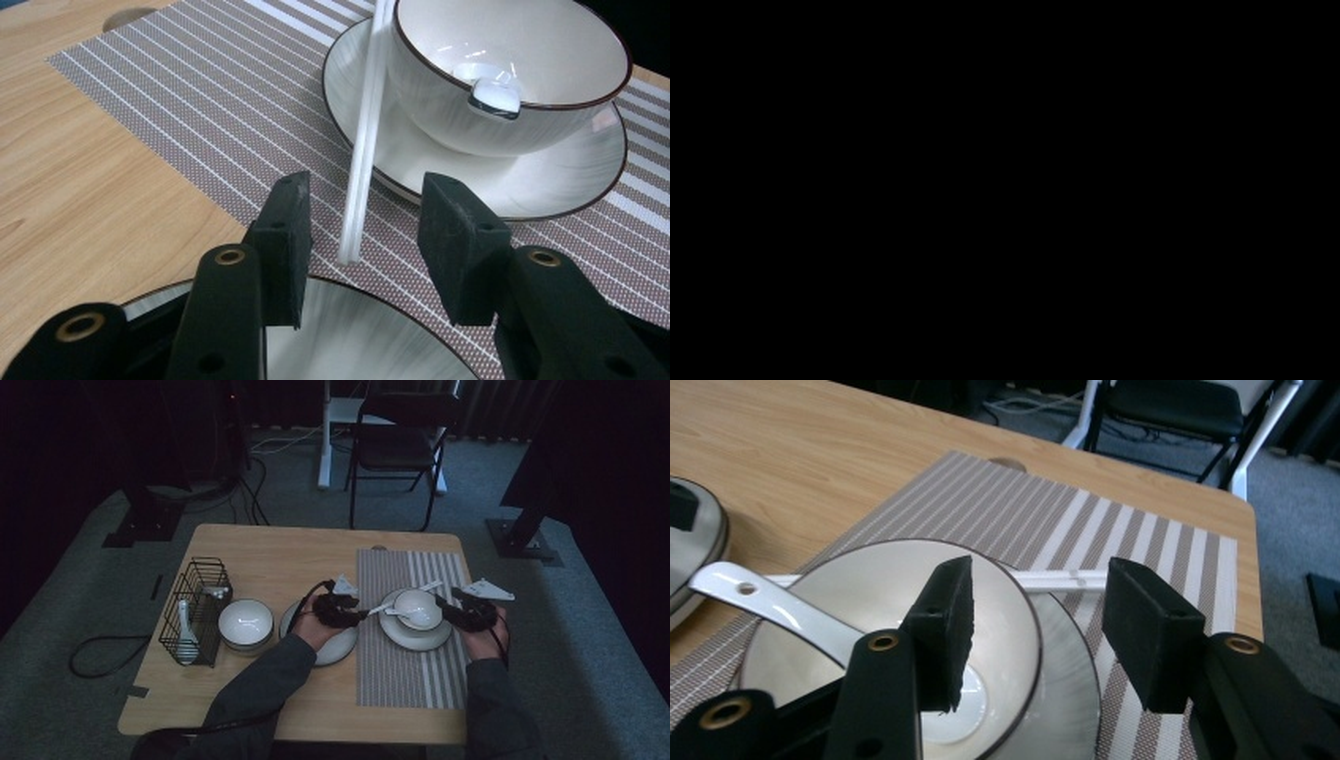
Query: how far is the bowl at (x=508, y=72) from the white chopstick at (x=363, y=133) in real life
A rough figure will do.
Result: 109 mm
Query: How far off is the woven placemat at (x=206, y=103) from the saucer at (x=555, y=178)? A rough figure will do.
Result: 218 mm
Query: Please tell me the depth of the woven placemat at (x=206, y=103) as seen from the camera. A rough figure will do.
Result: 224 mm
